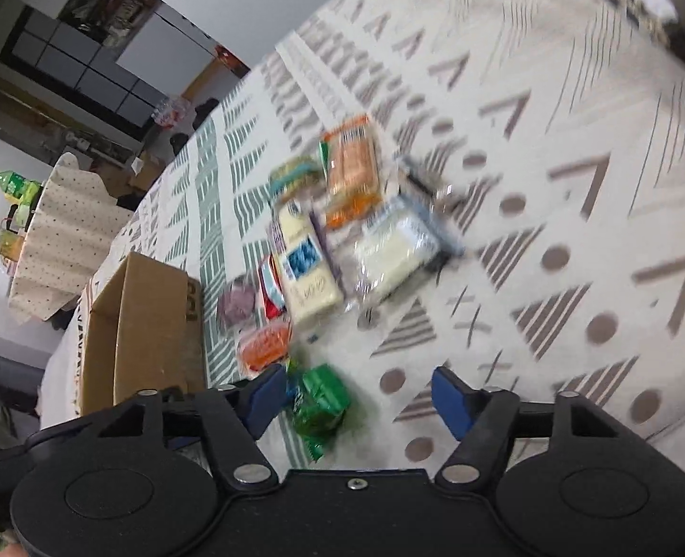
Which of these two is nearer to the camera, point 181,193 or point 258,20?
point 181,193

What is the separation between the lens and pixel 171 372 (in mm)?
299

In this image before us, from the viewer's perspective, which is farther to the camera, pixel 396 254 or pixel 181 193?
pixel 181 193

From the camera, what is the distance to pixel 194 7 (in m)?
1.019

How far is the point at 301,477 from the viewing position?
57 millimetres

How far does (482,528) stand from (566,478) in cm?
1.9

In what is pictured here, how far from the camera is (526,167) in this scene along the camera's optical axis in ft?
0.650

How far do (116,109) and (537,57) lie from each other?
3.587 m

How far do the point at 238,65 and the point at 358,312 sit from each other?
1.902 m

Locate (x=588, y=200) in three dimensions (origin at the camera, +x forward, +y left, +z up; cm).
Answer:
(16.5, -14.1, 4.6)

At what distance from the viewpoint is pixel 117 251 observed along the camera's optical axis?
28.45 inches

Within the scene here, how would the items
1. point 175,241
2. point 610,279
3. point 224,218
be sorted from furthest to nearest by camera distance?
point 175,241 > point 224,218 > point 610,279

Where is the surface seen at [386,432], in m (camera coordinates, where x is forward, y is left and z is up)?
(0.203, -0.027, -0.095)

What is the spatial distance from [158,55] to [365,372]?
280.7cm

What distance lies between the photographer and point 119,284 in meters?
0.361

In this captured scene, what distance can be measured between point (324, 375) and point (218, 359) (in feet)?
0.507

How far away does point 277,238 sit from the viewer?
292mm

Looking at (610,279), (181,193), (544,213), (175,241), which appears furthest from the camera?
(181,193)

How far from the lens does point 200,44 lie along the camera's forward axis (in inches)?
80.84

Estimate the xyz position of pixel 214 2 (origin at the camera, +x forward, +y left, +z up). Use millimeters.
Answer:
(1030, 524, 1103)

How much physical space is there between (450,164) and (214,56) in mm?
2730

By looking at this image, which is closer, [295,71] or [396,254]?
[396,254]

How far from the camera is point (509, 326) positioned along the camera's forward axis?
177 mm
